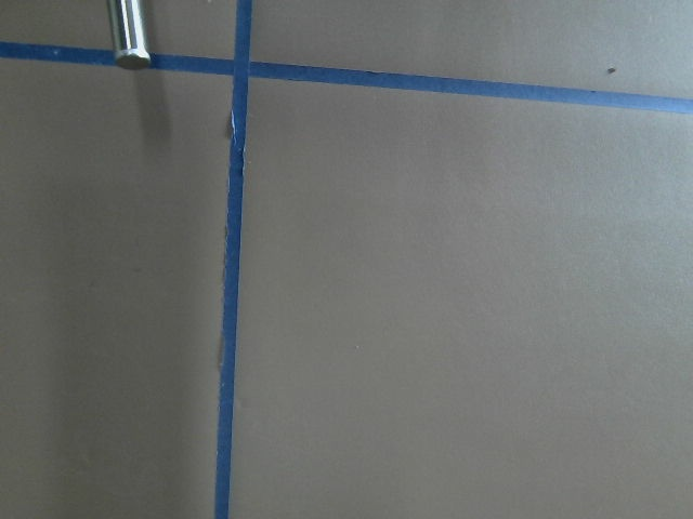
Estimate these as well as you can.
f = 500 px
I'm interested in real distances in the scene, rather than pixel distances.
- how far between the point at (489, 223) and the point at (276, 482)
Use a full sentence.
- The 3D distance between the point at (489, 223) and the point at (276, 482) comes to 23.9 centimeters.
- i need the depth for the point at (11, 331)
Use a full sentence.
- The distance from the camera to the point at (11, 331) is 33.1 centimeters.
- Report the depth value at the point at (534, 130). Use a full sentence.
- The depth of the point at (534, 130) is 35.4 centimeters.
- closest to cam between the point at (560, 451) and the point at (41, 123)? Use a full sentence.
- Measured from the camera, the closer of the point at (560, 451) and the point at (41, 123) is the point at (41, 123).
- Please tell me the depth of the point at (276, 482) as seen from the camera. Use a full sentence.
- The range from the camera to the point at (276, 482) is 35.5 centimeters.
- If you stretched a string from the point at (471, 305) straight to the point at (11, 331), how long would it be? Use a full sentence.
- The distance from the point at (471, 305) to the point at (11, 331) is 31.4 centimeters.
- Tell me if the point at (489, 223) is nearer to the camera than 60 centimeters. (yes/no)
- yes
